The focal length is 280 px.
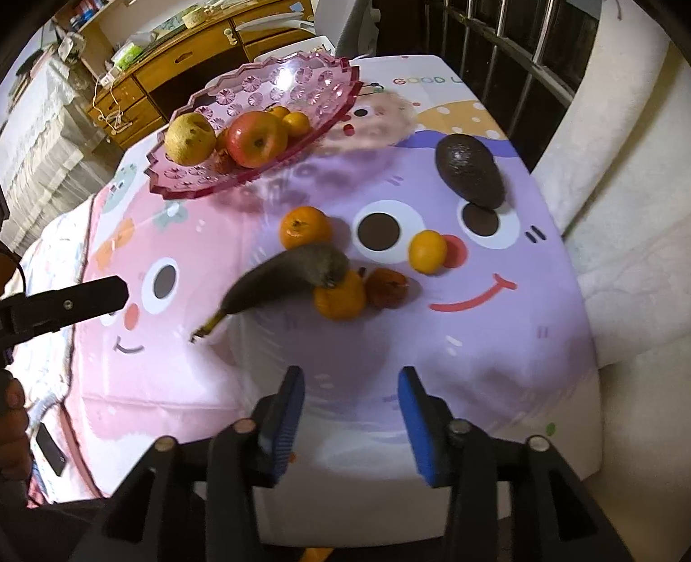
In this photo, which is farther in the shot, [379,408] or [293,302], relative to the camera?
[293,302]

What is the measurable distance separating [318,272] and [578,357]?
24.3cm

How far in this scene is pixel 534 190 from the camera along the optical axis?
0.795ft

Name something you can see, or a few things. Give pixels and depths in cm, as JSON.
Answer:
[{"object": "cartoon-print cloth", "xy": [484, 334], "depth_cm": 20.5}, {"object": "glossy red apple", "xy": [255, 140], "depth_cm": 25.4}, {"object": "blackened curved banana", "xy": [283, 281], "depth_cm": 21.2}, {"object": "pebbly dark avocado", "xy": [470, 170], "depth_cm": 21.1}, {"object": "dimpled tangerine", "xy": [340, 297], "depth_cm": 19.7}]

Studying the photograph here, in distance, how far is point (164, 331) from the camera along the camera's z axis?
0.25m

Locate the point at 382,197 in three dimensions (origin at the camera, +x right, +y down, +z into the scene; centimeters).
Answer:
(3.6, -8.2, 26.2)

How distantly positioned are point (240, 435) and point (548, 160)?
1.081 ft

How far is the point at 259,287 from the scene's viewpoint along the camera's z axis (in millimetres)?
218

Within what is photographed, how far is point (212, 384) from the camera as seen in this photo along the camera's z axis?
22.4 cm

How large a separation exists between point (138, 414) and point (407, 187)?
1.282 ft

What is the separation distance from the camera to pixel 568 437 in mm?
157

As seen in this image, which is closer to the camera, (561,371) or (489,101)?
(561,371)

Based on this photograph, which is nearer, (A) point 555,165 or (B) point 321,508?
(B) point 321,508

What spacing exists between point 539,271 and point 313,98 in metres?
0.33

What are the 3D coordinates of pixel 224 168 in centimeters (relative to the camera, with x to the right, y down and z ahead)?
(-14.0, -13.2, 27.8)

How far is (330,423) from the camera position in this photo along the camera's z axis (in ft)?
0.66

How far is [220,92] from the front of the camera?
1.026 feet

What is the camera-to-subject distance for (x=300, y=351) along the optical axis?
0.732ft
